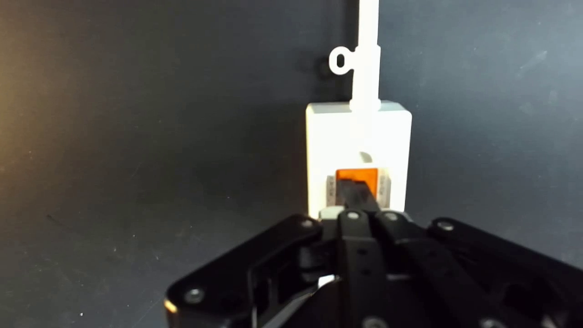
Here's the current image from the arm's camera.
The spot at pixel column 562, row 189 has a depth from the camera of 21.6 cm.
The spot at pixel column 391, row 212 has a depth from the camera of 13.0 cm.
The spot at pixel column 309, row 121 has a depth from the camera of 17.0 cm.
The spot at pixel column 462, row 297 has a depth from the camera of 7.8 cm.
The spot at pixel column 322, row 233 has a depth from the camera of 12.3 cm.
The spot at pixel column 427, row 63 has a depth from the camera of 19.0 cm.
